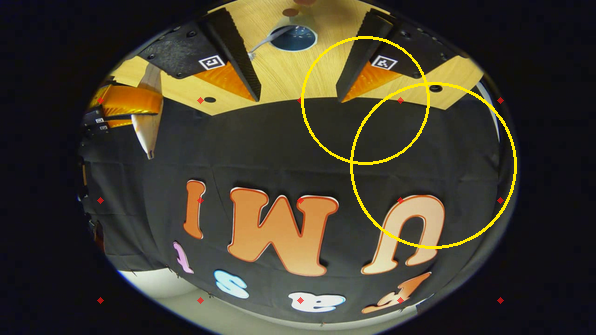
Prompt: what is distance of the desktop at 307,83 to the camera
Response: 17.5 inches.

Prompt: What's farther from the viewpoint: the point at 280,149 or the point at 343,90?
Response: The point at 280,149.

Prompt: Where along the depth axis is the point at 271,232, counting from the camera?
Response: 17.6 inches.

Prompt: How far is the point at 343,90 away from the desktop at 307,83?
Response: 15.8 inches.

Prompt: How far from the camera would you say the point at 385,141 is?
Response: 16.4 inches.

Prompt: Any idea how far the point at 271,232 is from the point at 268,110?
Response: 21.0 inches.

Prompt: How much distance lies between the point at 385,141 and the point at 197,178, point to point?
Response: 31.8 inches.

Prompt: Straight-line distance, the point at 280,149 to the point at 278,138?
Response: 1.9 inches.

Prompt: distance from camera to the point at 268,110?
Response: 22.5 inches.

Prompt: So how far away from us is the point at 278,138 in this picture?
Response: 20.6 inches.

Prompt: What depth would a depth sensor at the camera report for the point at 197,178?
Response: 23.6 inches.

